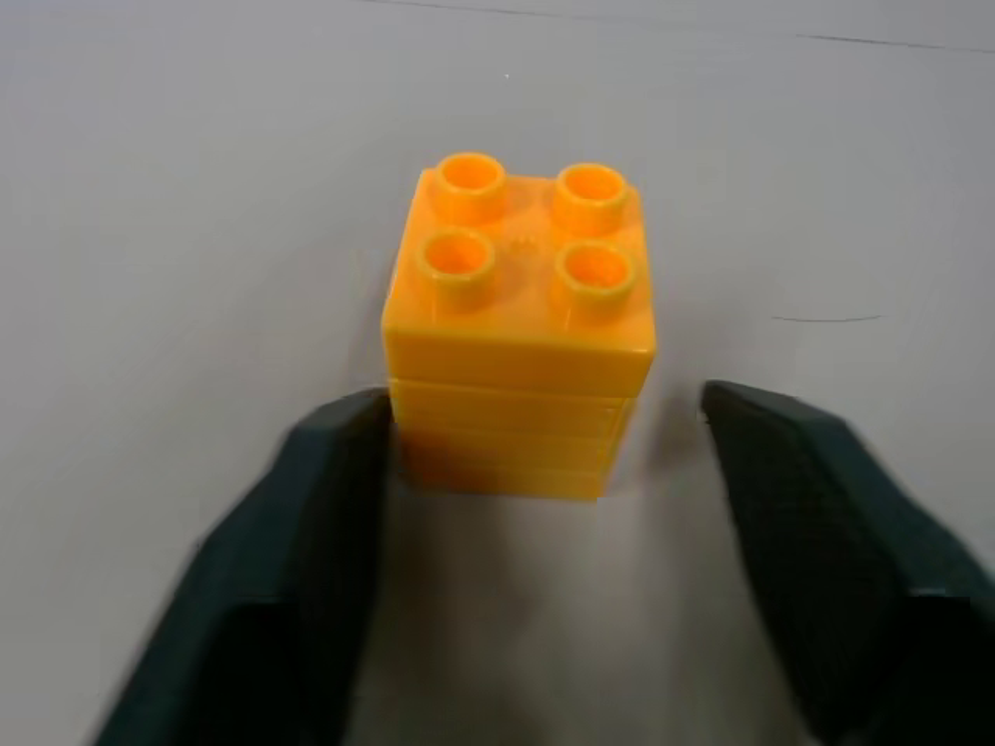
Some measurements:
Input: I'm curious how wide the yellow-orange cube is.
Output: 3.3 cm.
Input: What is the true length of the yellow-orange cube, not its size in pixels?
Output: 4.7 cm.
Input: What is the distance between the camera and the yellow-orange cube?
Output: 7.4 cm.
